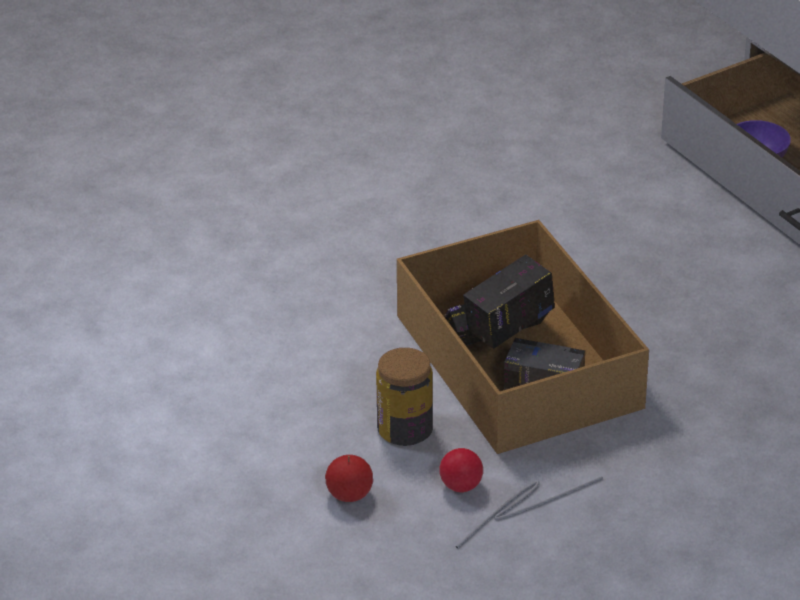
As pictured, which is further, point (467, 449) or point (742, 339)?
point (742, 339)

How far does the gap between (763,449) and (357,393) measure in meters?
0.645

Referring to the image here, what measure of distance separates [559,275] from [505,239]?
0.109m

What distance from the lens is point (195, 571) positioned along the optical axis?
3395 mm

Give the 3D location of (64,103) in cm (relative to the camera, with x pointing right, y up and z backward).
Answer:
(-63.4, 37.1, -439.4)

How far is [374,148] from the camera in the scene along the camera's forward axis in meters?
4.262

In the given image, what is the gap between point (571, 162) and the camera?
4219mm

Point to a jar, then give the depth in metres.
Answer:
(404, 396), 3.540 metres

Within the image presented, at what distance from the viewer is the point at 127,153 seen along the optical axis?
4259mm

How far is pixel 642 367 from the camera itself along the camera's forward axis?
11.864ft

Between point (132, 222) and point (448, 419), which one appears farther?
point (132, 222)

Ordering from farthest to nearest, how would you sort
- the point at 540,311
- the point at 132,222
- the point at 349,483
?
the point at 132,222 > the point at 540,311 > the point at 349,483

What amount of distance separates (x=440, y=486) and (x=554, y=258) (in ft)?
1.661

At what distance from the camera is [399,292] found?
3824 mm

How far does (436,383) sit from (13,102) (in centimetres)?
115.4

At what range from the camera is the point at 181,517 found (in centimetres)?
348.7

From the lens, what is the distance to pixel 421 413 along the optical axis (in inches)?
140.64

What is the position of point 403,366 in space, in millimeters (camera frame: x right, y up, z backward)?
(5, -101, -3550)
